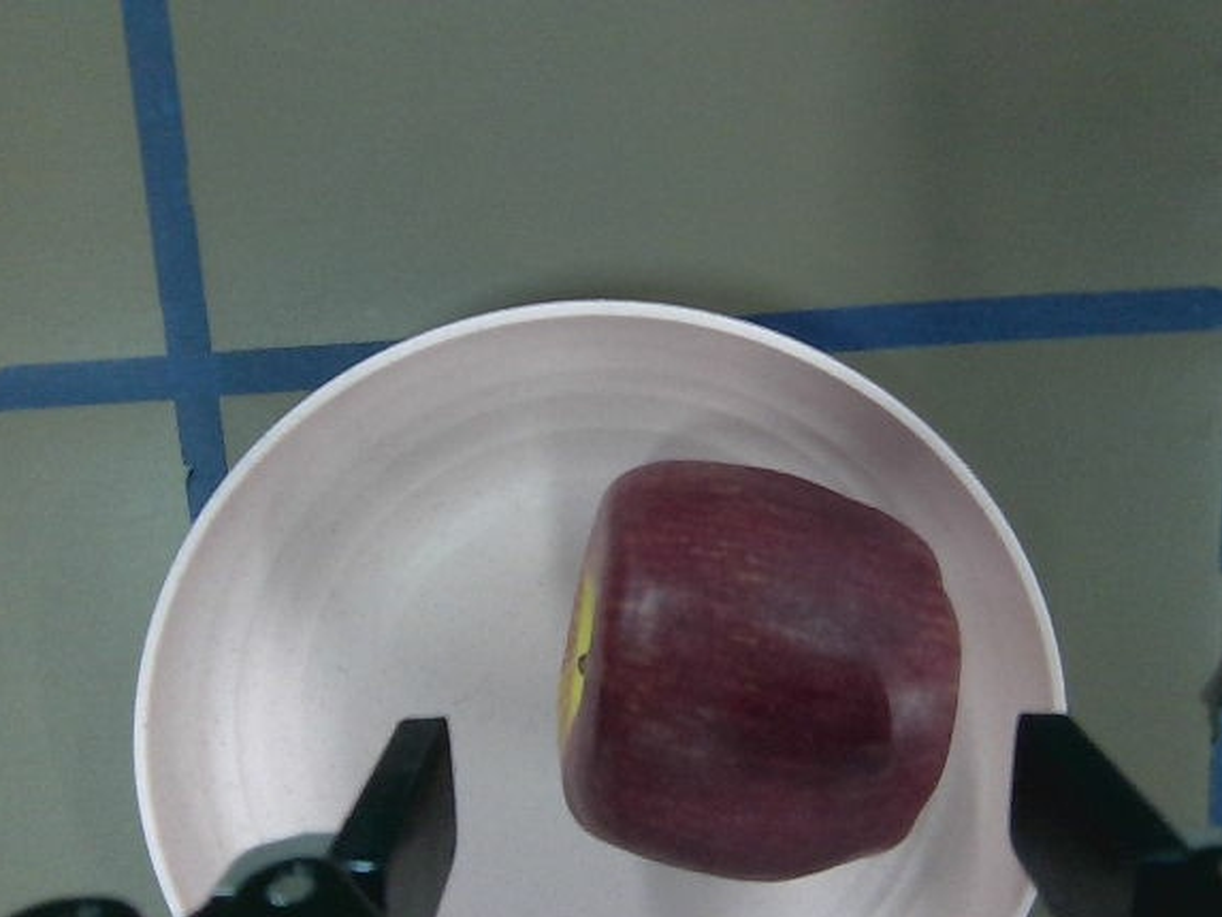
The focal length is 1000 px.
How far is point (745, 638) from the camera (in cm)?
15.5
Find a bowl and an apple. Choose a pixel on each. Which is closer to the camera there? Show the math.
Bowl: at (374, 576), depth ≈ 22.4 cm
Apple: at (762, 666), depth ≈ 15.5 cm
Depths: 15.5 < 22.4
Answer: apple
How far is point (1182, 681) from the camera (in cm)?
24.1
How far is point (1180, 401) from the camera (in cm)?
22.8
